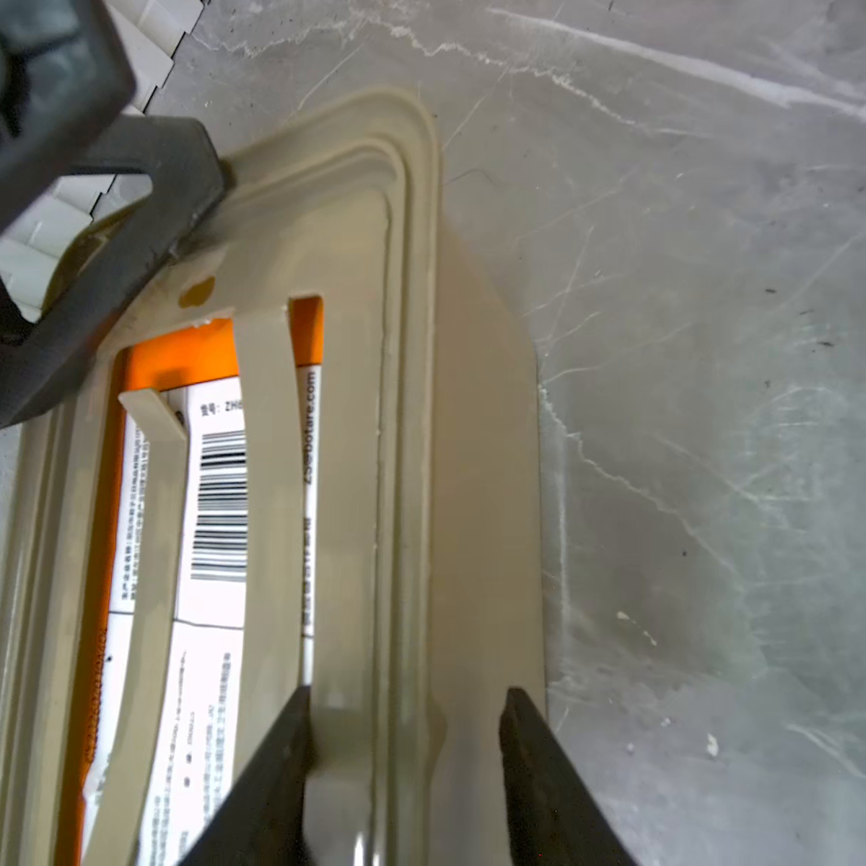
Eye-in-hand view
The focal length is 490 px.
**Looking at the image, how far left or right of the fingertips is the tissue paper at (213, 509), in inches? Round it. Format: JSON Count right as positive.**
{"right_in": -2}

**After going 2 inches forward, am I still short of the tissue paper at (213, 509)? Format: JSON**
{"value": false}

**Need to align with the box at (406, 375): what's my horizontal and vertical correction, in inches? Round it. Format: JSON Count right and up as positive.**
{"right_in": 0, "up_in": 2}

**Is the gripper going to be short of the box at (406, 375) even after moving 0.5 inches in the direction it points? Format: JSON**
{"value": true}

